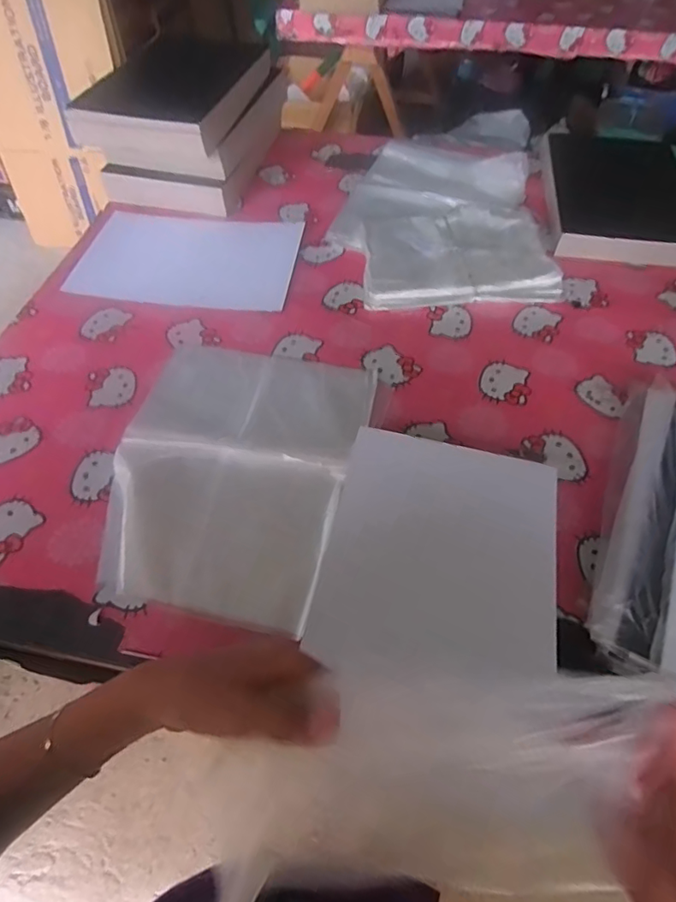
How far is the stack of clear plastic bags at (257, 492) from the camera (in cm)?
67.8
